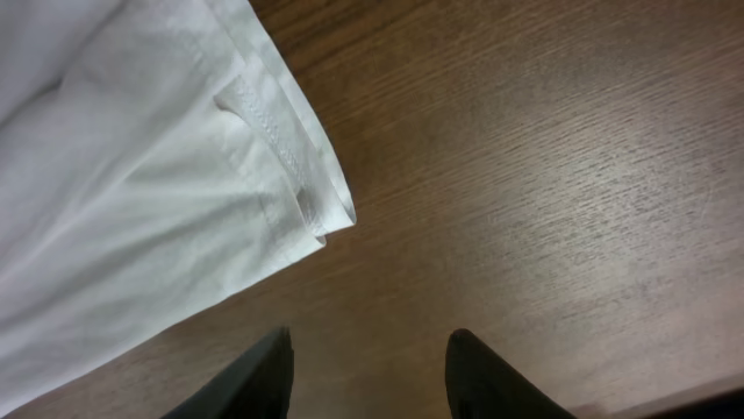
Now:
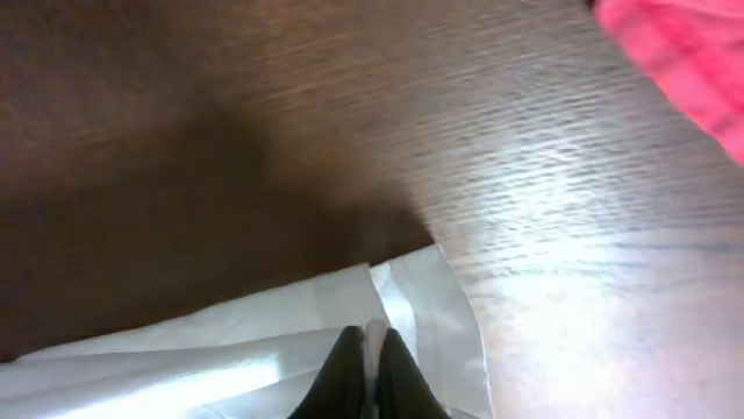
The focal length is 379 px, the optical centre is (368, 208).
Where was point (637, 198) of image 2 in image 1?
out of view
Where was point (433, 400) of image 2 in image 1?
on the gripper
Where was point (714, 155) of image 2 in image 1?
out of view
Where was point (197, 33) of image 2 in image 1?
out of view
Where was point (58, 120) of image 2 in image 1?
out of view
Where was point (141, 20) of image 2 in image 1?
out of view
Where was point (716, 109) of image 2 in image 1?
out of view
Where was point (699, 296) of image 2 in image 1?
out of view
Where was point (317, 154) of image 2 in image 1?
out of view
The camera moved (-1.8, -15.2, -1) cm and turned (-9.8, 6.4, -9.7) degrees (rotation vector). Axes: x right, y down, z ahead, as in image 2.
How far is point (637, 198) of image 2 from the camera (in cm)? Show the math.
In image 1: out of view, so can't triangulate
Depth ~ 13.7 cm
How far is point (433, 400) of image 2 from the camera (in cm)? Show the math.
In image 1: it moves with the camera, so can't triangulate
Depth ~ 6.0 cm
